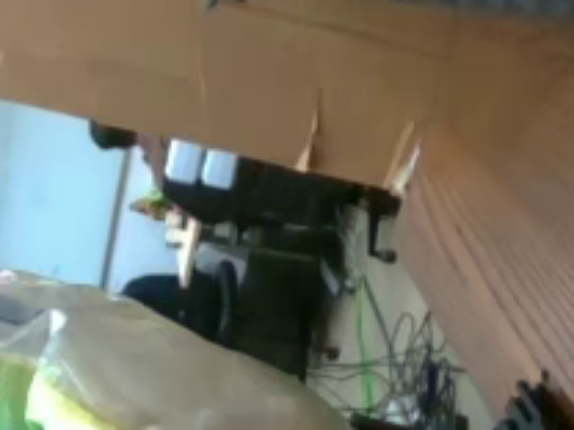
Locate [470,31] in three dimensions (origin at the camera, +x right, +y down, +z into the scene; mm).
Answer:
(164, -165, 864)

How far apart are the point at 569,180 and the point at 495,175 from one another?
13.2cm

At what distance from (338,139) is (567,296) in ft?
1.016

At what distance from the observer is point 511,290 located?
0.715 meters

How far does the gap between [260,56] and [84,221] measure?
2.320 metres

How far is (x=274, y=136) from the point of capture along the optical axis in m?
0.867

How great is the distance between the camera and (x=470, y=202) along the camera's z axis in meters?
0.836

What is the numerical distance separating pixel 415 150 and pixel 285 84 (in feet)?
0.497

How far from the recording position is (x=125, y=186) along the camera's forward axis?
304.7 cm

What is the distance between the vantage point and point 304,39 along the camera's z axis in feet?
2.763

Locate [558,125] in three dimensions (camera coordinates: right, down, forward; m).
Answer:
(0.203, -0.065, 0.717)

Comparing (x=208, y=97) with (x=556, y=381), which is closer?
(x=556, y=381)

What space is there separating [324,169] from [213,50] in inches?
6.33

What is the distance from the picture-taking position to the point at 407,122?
0.887 m

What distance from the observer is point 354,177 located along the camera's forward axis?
2.983ft

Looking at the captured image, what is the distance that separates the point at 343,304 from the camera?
2.978 metres

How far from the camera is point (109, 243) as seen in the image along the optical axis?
3.086m

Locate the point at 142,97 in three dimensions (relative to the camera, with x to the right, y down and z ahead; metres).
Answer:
(-0.136, -0.107, 0.836)

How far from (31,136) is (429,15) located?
231.0cm
